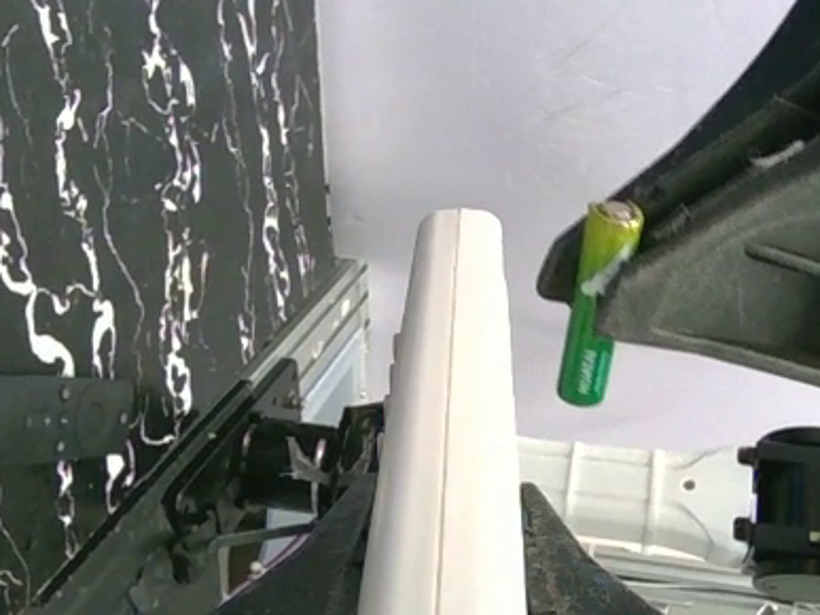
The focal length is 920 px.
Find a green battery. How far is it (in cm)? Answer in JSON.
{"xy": [613, 219], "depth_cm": 17.3}
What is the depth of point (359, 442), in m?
0.59
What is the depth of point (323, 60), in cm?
77.8
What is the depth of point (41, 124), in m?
0.39
